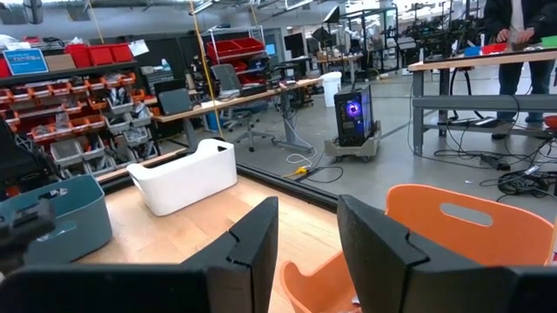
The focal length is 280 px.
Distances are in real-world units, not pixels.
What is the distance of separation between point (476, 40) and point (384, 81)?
309.2 cm

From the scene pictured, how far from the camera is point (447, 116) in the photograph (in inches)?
99.86

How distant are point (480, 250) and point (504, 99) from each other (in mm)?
2152

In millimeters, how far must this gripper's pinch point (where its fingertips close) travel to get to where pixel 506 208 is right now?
245

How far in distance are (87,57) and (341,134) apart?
235.3 cm

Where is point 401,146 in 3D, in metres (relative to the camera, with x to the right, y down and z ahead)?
(1.267, -0.130, 2.931)

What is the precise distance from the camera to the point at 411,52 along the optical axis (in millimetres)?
4905

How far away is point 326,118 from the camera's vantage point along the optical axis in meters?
4.485

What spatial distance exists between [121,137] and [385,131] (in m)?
2.881

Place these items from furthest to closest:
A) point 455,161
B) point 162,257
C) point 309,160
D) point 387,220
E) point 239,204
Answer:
point 309,160, point 455,161, point 239,204, point 162,257, point 387,220

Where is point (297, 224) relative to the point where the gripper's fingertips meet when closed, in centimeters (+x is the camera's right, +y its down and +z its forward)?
(1.5, 8.1, 31.7)

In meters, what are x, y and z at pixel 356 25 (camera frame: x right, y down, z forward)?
(1.334, -2.338, 4.910)

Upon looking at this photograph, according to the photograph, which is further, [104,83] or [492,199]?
[104,83]

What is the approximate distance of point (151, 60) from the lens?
14.904 feet

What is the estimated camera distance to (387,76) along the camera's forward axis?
5.340 meters

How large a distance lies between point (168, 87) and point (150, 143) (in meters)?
0.566

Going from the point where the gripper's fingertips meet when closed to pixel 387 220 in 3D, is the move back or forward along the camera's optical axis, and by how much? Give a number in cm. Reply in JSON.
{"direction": "back", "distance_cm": 2.9}

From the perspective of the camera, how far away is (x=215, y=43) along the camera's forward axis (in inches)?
192.14

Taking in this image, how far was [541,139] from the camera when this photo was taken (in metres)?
2.330

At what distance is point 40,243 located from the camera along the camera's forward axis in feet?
1.281

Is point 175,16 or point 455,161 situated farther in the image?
point 175,16

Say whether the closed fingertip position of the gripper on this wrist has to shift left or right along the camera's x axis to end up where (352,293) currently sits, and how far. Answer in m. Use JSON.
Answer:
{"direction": "right", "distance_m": 0.062}

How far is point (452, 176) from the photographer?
2171 millimetres

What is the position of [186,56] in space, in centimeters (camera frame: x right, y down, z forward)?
(-160.7, -176.7, 481.5)

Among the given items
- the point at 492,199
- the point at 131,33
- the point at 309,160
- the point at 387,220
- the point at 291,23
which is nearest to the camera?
the point at 387,220

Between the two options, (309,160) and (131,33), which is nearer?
(309,160)

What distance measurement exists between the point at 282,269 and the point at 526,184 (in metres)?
2.248
